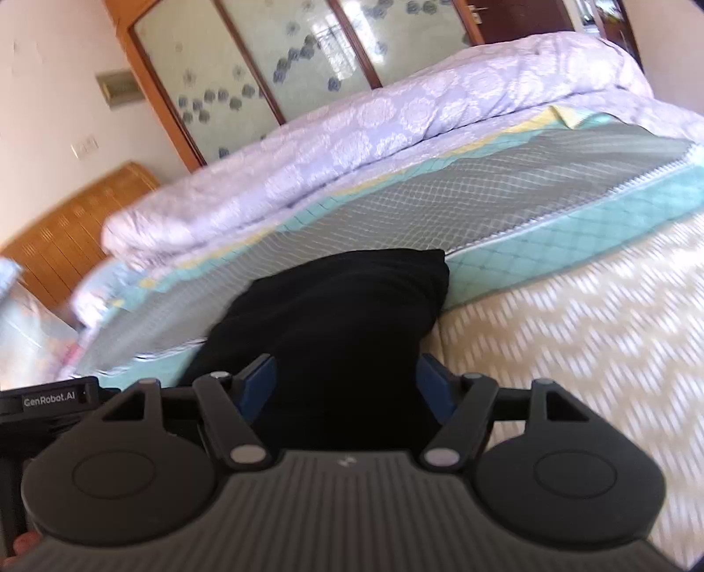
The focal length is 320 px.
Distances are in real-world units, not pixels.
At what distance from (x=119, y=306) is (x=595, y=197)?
1031 millimetres

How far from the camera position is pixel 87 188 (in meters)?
1.23

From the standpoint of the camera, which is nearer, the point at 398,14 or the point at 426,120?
the point at 426,120

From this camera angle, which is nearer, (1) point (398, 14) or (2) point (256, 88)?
(1) point (398, 14)

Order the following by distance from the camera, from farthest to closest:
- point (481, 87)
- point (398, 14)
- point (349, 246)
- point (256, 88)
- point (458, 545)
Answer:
point (256, 88) > point (398, 14) > point (481, 87) > point (349, 246) > point (458, 545)

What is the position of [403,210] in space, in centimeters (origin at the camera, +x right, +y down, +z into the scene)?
(8.4, -10.6, 46.3)

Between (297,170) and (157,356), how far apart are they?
1.933 feet

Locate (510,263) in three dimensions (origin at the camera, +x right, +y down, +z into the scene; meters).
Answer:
(0.157, -0.020, 0.286)

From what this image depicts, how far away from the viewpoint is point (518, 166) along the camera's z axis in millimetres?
411

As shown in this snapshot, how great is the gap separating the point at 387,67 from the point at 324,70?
386 mm

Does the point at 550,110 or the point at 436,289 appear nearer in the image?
the point at 436,289

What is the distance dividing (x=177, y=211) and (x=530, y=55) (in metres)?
1.20

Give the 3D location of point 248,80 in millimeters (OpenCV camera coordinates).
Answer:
(-611, -1298, 1755)

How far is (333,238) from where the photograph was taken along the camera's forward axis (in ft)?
1.63

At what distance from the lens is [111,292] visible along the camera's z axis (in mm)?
855

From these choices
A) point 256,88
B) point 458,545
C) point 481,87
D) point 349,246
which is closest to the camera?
point 458,545

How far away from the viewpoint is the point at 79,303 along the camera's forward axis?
0.84m

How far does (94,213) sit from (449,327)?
163.3cm

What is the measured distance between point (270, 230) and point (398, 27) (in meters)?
1.68

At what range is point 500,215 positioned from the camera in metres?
0.35

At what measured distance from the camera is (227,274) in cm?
57.7

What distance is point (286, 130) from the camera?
3.992 ft

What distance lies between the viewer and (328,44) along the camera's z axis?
5.248ft
